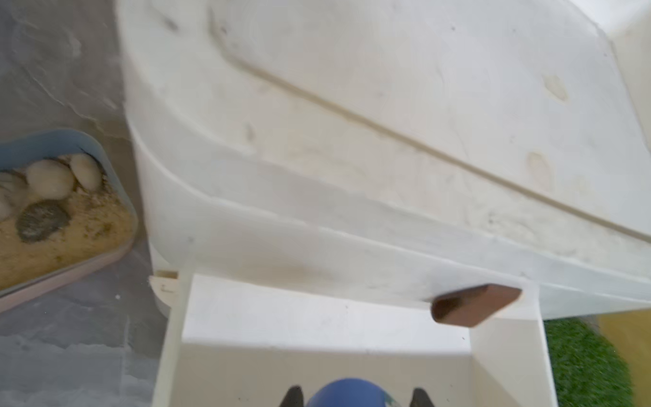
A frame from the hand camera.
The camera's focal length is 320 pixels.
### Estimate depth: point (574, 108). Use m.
Its depth is about 0.152 metres.

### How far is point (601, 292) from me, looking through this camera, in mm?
The depth is 125 millimetres.

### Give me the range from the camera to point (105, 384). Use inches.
Close to 9.2 inches.

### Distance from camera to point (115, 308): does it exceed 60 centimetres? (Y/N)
N

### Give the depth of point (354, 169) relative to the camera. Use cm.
Its depth is about 6.9 centimetres.

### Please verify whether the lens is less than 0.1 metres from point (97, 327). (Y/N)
N

